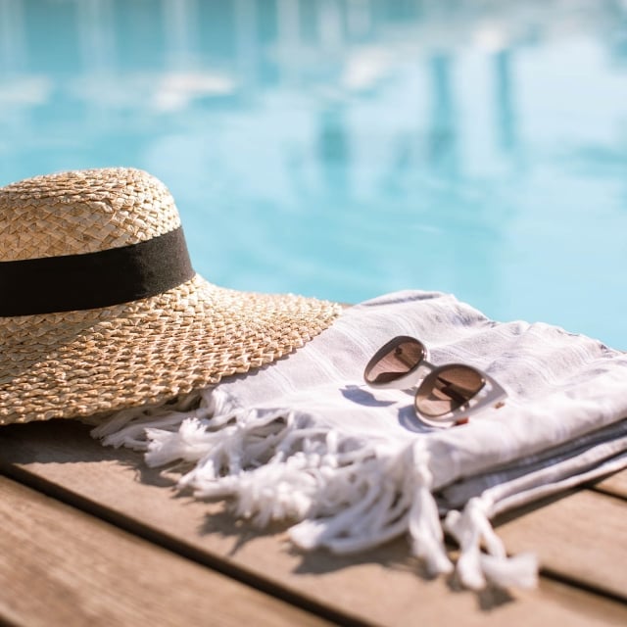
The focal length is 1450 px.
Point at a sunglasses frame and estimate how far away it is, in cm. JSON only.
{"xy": [429, 378], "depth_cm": 127.0}
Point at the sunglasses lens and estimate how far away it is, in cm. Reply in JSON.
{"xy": [448, 390], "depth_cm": 125.7}
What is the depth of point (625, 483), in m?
1.227
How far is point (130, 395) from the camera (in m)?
1.337
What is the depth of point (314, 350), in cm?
143.6
